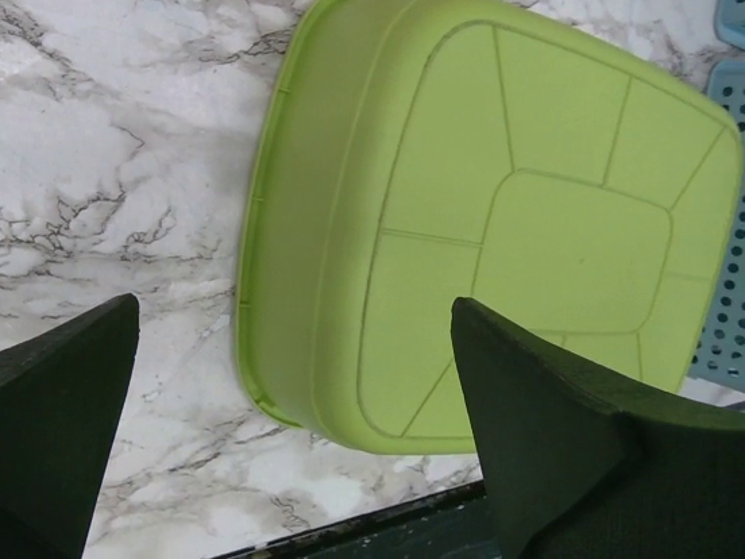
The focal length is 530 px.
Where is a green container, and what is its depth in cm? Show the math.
Pixel: (462, 146)
Endpoints: (423, 453), (540, 16)
Span in the image = √((540 − 423)² + (453 − 16)²) = 452 px
True span ≈ 23.0 cm
Distance = focal length × true span / span in the image = 530 × 23.0 / 452 = 27.0 cm
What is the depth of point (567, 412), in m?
0.080
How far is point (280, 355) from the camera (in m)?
0.273
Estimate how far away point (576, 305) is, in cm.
31.1
